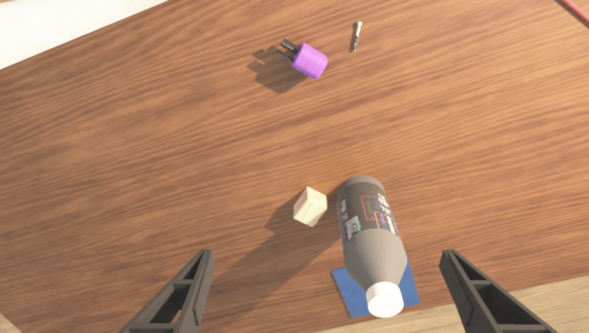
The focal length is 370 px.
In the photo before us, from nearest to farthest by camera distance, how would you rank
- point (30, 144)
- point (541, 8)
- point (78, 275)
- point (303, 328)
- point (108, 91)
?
point (541, 8), point (108, 91), point (30, 144), point (78, 275), point (303, 328)

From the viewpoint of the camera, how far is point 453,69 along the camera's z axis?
38.3cm

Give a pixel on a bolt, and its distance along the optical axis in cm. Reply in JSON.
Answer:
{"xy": [357, 35], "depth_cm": 36.4}

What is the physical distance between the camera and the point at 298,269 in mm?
532

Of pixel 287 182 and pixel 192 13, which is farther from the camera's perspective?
pixel 287 182

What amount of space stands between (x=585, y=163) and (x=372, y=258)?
0.982 ft

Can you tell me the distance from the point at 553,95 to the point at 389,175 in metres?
0.191

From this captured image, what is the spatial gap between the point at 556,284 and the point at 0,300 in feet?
6.715

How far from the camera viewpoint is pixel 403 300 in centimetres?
55.5

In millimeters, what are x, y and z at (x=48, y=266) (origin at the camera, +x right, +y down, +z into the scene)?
(-357, 146, 539)

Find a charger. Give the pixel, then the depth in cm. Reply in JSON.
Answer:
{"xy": [305, 59], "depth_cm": 35.2}

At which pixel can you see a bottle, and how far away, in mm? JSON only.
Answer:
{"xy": [371, 243], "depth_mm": 349}

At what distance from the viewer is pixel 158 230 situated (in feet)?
1.643

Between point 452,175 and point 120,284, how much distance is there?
1.614 feet

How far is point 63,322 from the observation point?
603 mm

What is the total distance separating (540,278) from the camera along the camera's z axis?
20.93 inches

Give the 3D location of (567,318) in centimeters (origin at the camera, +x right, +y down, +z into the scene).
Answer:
(135.0, 75.0, 183.2)

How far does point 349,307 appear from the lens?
566 mm

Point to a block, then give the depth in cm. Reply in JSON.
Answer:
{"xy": [310, 207], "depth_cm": 44.2}

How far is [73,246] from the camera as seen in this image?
0.519m

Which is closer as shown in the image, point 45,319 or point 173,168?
point 173,168
